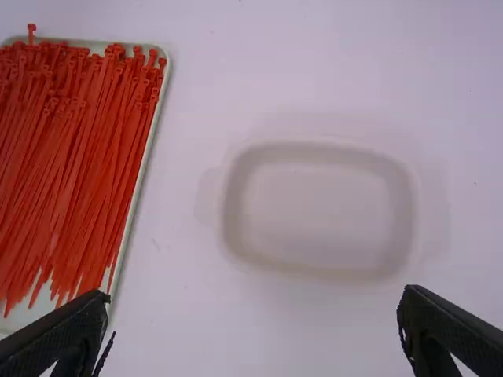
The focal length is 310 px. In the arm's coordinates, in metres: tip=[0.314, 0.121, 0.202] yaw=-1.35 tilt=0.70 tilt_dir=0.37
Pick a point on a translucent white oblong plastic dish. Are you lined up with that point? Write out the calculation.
Translucent white oblong plastic dish: at (21, 316)
Where the gripper would land if lowered vertically: (285, 278)
Error right in the picture ≈ -0.301 m
Error up in the picture ≈ -0.041 m
Picture right, in the arm's axes = (cos(yaw), sin(yaw)) = (cos(-1.35), sin(-1.35)) = (0.219, -0.976)
Picture up, in the arm's axes = (-sin(yaw), cos(yaw)) = (0.976, 0.219)
Move = error right × picture right + error up × picture up = -0.301 × (0.219, -0.976) + (-0.041) × (0.976, 0.219) = (-0.106, 0.285) m
Target = tip + move = (0.314, 0.121) + (-0.106, 0.285) = (0.208, 0.406) m
Length of the move = √((-0.106)² + 0.285²) = 0.304 m
Lined up (within 0.02 m)? 0.304 ≥ 0.02, so no
